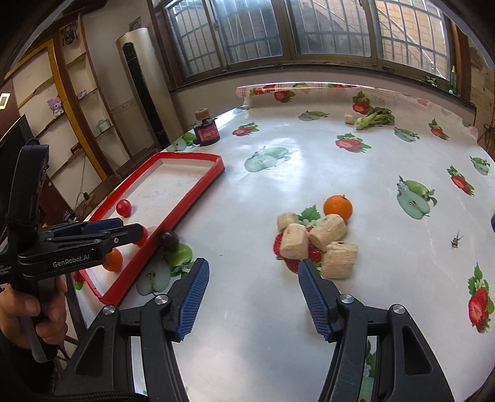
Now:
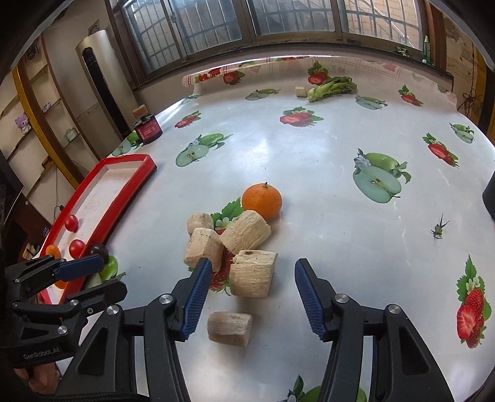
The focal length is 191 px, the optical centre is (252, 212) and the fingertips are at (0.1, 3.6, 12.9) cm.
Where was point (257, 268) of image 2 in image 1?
[348, 253]
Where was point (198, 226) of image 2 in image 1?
[292, 222]
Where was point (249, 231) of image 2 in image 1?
[335, 229]
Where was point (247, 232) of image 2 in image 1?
[333, 230]
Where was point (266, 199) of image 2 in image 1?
[345, 207]
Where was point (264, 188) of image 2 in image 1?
[344, 199]
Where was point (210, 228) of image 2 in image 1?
[301, 225]
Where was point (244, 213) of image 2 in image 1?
[330, 216]
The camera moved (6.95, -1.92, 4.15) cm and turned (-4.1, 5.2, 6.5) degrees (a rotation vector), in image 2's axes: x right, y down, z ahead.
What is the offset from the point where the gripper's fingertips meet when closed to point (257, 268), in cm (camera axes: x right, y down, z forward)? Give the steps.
In image 1: (348, 253)
Lens distortion: too large to triangulate
Depth by eye ≈ 11.6 cm
Right of the camera = (x - centre x) * depth / focal length = (257 - 252) * 11.6 / 191 = 0.3 cm
Down from the camera = (y - centre y) * depth / focal length = (268 - 212) * 11.6 / 191 = 3.4 cm
Offset = (right, down, depth) - fingertips = (0.3, 3.4, 11.6) - (0.1, 3.6, 12.9) = (0.2, -0.2, -1.3) cm
Between the fingers? yes
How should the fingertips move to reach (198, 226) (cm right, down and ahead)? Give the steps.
In image 1: (292, 222)
Lens distortion: small
Without the rotation = (292, 222) rotated by (4.1, -5.2, -6.5) degrees = (274, 205)
Parallax in x = 274 - 198 = 76 px
Pixels from centre = 274 - 252 = 22 px
Depth = (focal length * move right - pixels from centre * move ahead) / parallax = (191 * 6.95 - 22 * 4.15) / 76 = (1327.45 - 91.3) / 76 = 1236.15 / 76 = 16.3 cm
Right of the camera ≈ -4.8 cm
Down from the camera ≈ 1.2 cm
Offset = (right, down, depth) - fingertips = (-4.8, 1.2, 16.3) - (0.1, 3.6, 12.9) = (-4.9, -2.4, 3.4) cm
Between the fingers? no
